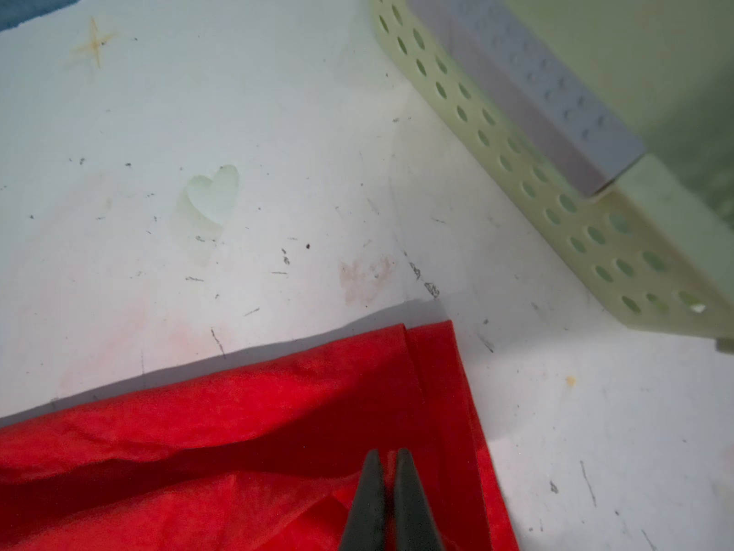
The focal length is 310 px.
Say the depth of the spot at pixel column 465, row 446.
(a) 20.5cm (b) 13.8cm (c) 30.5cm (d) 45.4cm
b
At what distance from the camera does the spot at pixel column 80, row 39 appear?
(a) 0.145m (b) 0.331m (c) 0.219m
c
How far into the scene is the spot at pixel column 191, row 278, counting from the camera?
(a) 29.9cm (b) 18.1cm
b
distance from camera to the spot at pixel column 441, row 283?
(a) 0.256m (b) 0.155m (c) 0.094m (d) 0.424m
b
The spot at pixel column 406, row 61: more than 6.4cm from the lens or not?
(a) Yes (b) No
a
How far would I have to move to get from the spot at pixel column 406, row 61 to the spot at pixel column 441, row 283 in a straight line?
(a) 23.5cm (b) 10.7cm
b
